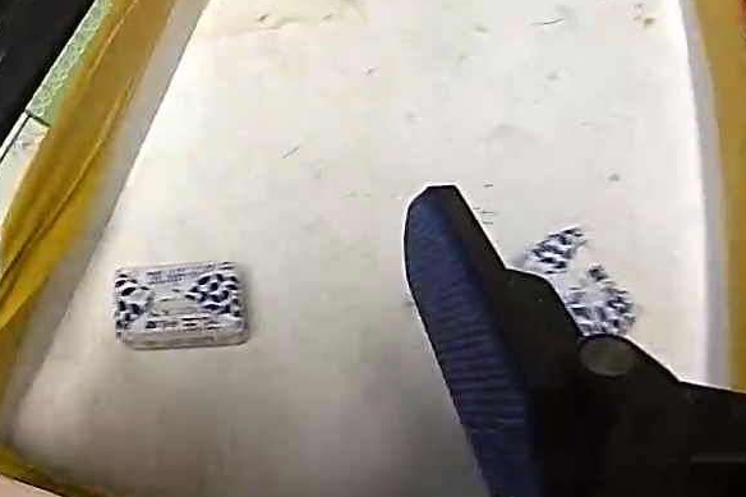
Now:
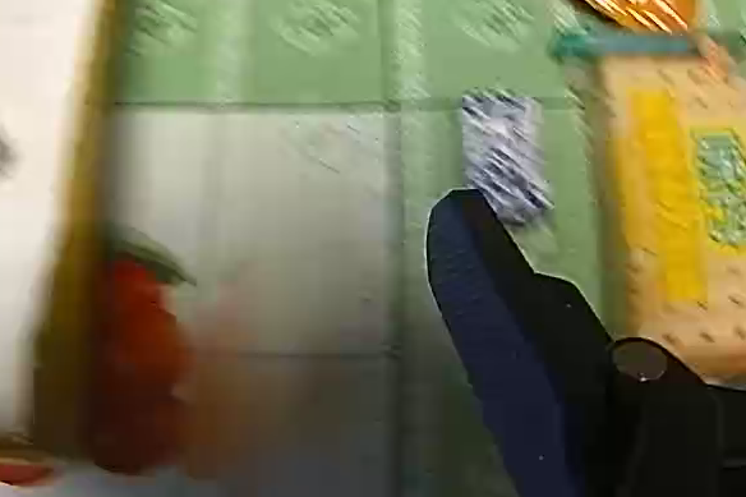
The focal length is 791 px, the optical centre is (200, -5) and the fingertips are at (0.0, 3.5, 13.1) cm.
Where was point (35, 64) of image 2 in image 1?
[644, 226]
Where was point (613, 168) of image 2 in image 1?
out of view
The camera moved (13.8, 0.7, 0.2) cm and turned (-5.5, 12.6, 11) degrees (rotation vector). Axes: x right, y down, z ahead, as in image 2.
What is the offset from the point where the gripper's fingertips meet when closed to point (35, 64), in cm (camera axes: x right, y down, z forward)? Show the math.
In image 1: (644, 226)
Lens distortion: too large to triangulate
Estimated depth: about 22.6 cm
Right of the camera = (x - centre x) * depth / focal length = (35 - 200) * 22.6 / 791 = -4.7 cm
Down from the camera = (y - centre y) * depth / focal length = (64 - (-5)) * 22.6 / 791 = 2.0 cm
Offset = (right, down, depth) - fingertips = (-4.7, 2.0, 22.6) - (0.0, 3.5, 13.1) = (-4.7, -1.5, 9.5) cm
If I closed now, would that point be between the fingertips? no
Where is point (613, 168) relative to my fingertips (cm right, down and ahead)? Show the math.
In image 1: out of view, so can't triangulate
Estimated depth: about 16.7 cm
Right of the camera: about 9.9 cm
Down from the camera: about 4.1 cm
Offset = (right, down, depth) - fingertips = (9.9, 4.1, 16.7) - (0.0, 3.5, 13.1) = (9.9, 0.6, 3.6) cm
If I closed now, would that point be between the fingertips? no
